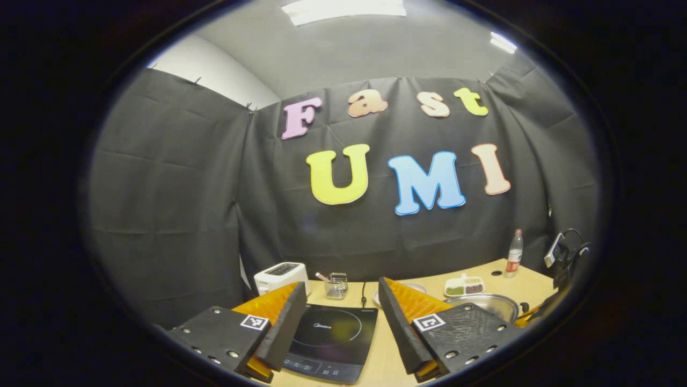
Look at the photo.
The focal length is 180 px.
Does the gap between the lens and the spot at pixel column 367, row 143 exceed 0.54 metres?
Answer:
yes
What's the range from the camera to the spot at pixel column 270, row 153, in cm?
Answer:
I'd estimate 105.7 centimetres.
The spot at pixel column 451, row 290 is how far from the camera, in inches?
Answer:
18.5 inches from the camera.
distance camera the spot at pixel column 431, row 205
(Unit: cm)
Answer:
Roughly 77.7 centimetres.
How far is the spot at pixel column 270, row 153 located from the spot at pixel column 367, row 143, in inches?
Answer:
approx 25.2 inches
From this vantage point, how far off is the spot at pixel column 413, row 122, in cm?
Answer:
Looks like 86.4 centimetres.
